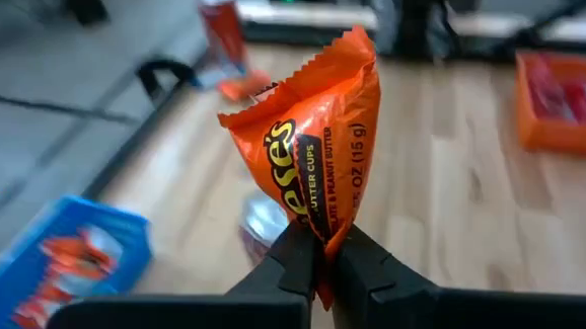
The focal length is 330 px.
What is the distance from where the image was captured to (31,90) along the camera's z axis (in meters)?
2.242

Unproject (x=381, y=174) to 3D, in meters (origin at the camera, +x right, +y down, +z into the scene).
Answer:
(0.113, 0.013, 0.422)

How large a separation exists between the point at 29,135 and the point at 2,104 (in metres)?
0.490

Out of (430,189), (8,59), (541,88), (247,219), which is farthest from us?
(8,59)

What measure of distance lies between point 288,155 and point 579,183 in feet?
1.511

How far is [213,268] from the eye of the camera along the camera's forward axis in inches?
13.72

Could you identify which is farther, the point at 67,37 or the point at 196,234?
the point at 67,37

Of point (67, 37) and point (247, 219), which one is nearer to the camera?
point (247, 219)

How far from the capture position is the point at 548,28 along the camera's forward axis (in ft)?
1.701

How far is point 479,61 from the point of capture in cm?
57.4

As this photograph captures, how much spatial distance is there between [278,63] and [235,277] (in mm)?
414

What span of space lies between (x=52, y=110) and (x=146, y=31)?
1066 millimetres

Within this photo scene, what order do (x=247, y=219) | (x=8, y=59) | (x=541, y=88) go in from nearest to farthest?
(x=247, y=219) < (x=541, y=88) < (x=8, y=59)

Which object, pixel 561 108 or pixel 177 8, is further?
pixel 177 8

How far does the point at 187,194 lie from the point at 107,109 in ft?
6.378

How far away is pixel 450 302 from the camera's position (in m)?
0.038

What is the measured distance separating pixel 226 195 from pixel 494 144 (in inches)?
14.31

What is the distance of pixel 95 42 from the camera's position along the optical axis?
2.686 m

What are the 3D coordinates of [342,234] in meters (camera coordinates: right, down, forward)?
(0.012, 0.018, 0.083)

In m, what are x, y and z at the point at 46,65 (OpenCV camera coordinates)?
(-1.881, -0.756, 2.473)

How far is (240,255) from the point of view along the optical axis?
357mm

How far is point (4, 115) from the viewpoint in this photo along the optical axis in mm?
2055

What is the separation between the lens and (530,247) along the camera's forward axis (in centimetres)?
34.2
